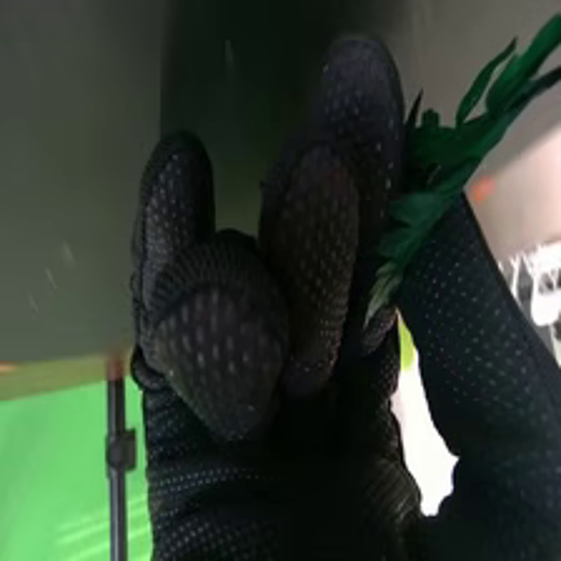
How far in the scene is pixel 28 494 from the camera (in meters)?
0.918

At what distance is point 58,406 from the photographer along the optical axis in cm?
99.7

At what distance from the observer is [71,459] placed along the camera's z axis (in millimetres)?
989

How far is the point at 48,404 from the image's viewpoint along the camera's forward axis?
0.984m

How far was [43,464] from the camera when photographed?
3.113 ft

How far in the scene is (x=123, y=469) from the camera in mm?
369

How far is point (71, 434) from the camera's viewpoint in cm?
100.2

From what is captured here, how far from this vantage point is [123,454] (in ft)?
1.214

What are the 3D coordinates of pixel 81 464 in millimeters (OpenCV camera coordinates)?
(-721, 374, 1001)

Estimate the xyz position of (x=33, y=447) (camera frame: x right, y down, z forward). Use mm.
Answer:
(-839, 319, 944)

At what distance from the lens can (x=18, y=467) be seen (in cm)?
91.8
